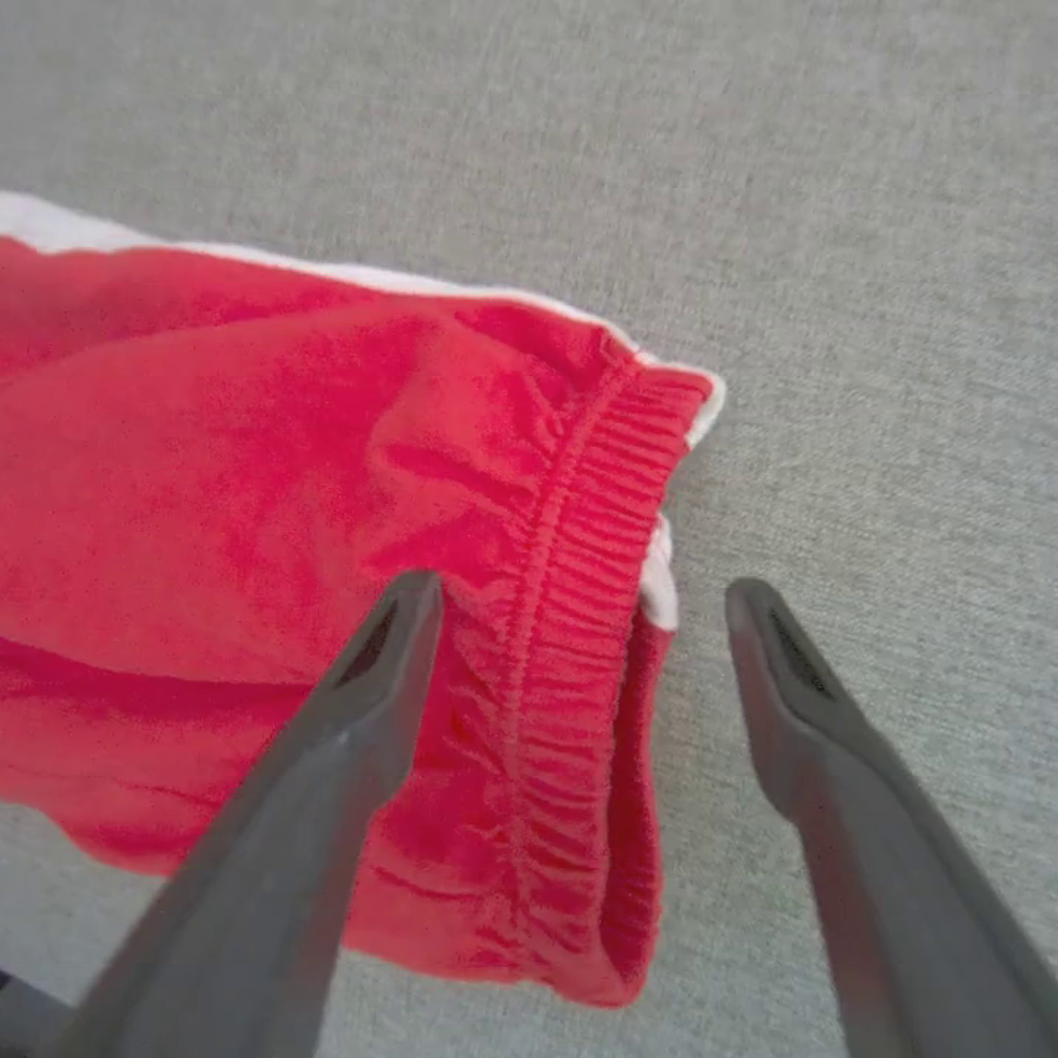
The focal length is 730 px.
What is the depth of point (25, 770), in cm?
15.3
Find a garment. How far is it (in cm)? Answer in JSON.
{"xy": [131, 484], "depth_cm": 13.8}
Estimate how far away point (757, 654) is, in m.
0.095
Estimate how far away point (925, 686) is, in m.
0.132
